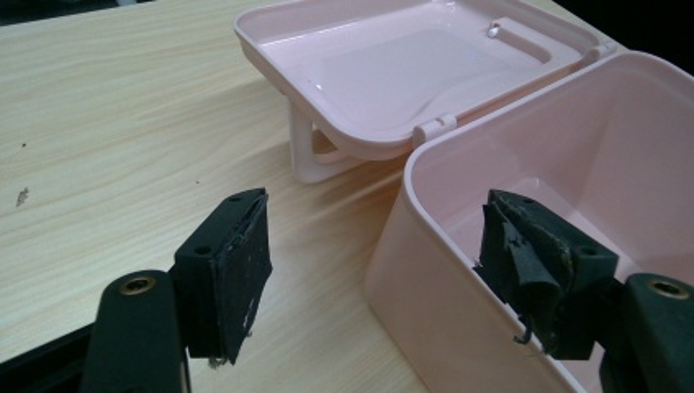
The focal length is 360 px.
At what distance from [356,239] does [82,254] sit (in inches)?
7.28

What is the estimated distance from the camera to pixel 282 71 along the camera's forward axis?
0.19 metres

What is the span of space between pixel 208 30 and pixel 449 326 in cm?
38.7

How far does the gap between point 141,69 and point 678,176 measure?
446 mm

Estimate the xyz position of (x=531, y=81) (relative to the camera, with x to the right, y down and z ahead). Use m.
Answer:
(0.116, -0.073, 0.222)

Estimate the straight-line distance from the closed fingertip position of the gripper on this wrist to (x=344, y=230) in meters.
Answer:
0.16

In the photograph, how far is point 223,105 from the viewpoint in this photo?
32.6 centimetres

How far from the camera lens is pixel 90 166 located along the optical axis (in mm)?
271

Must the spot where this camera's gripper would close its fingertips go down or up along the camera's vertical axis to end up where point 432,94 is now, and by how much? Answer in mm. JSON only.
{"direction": "up", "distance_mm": 72}

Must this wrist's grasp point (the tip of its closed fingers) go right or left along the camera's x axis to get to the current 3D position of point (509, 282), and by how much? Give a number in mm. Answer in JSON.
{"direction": "right", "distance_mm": 30}

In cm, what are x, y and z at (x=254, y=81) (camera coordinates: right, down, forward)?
(-9.1, -11.4, 35.0)

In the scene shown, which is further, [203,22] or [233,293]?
[203,22]

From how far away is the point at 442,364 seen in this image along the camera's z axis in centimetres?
17.9

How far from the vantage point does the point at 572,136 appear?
0.27 meters

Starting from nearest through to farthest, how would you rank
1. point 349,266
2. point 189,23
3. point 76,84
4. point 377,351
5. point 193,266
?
point 193,266 → point 377,351 → point 349,266 → point 76,84 → point 189,23

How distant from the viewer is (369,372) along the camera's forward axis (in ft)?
0.71

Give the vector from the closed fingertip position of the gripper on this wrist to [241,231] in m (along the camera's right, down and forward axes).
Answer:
(-0.033, 0.000, -0.034)

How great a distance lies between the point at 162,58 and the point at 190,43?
1.37 inches

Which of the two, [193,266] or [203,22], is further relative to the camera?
[203,22]

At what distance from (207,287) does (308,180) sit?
197 mm

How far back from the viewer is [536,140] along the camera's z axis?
9.80 inches

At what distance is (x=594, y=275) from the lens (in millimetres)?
68

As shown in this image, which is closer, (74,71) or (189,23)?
(74,71)

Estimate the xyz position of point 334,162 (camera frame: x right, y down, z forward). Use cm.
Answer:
(-0.9, -2.5, 26.1)

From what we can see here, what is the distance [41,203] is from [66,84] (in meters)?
0.13

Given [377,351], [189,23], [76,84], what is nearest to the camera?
[377,351]

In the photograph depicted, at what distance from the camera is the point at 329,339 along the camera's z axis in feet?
0.74
